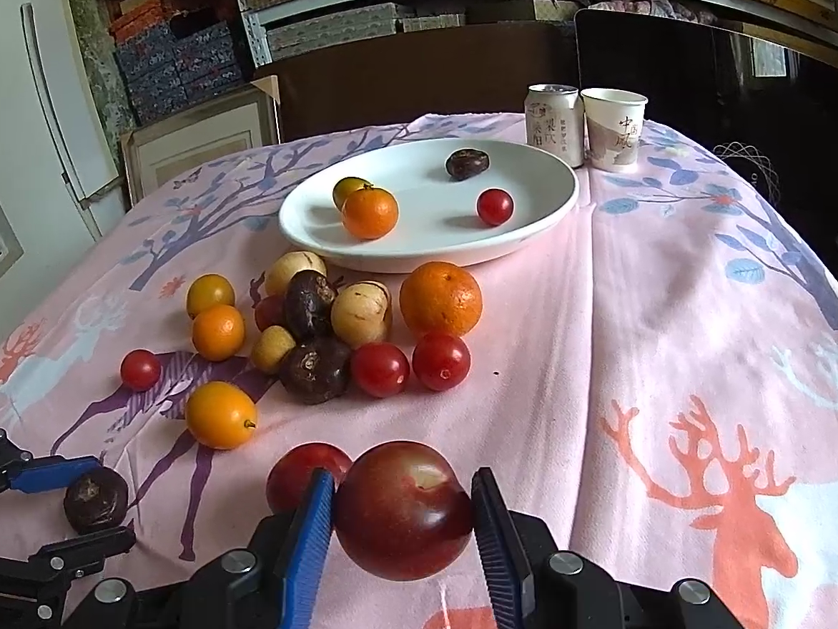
Q1. Sweeping your gaze from the left side of the picture, which of the paper cup or the yellow fruit located at (212, 289) would you notice later?
A1. the paper cup

Q2. If we cropped this photo down to only its left half, would the paper cup still be in it?
A2. no

Q3. A scan reads the image's pixels row by row starting from the bottom. Which does it reach first, the cherry tomato located at (442, 360) or the paper cup?
A3. the cherry tomato

Q4. If depth keying removed only the more distant of the cherry tomato located at (442, 360) and the paper cup, would the paper cup stay in the picture?
A4. no

Q5. If this scene were split into depth-ordered layers for compositing, would the layer for the paper cup sit above the layer for the cherry tomato located at (442, 360)?
A5. no

Q6. If the two objects switched spots, which would shift right in the camera's view, the cherry tomato located at (442, 360) or the yellow fruit located at (212, 289)?
A6. the yellow fruit

